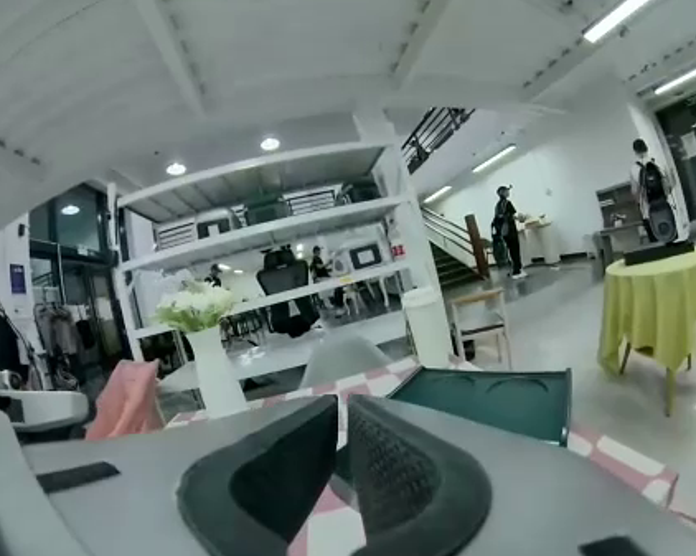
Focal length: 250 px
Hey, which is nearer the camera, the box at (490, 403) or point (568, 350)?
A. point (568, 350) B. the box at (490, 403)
B
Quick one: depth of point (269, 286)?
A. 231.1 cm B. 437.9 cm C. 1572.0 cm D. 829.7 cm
A
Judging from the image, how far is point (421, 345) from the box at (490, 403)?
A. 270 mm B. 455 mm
A
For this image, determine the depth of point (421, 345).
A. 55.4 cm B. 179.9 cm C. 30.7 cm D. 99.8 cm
A
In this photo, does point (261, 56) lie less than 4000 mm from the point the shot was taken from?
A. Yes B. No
A
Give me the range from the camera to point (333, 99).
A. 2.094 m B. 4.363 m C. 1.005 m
A
